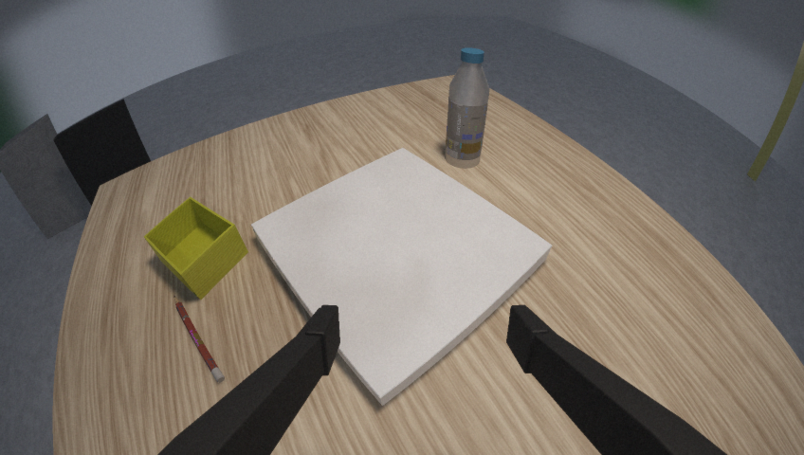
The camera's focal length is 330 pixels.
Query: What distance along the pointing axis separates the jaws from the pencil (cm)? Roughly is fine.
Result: Close to 13 centimeters.
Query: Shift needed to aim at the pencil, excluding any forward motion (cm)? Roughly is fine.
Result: Shift 21 centimeters to the left and 9 centimeters down.
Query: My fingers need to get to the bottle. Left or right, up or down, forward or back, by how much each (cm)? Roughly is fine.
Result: 7 centimeters to the right, 15 centimeters up and 30 centimeters forward.
